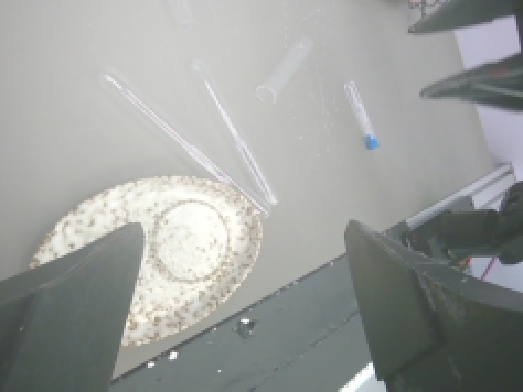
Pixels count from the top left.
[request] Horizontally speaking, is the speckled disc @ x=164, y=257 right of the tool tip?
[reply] nope
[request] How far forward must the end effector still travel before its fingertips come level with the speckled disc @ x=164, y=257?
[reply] 5 cm
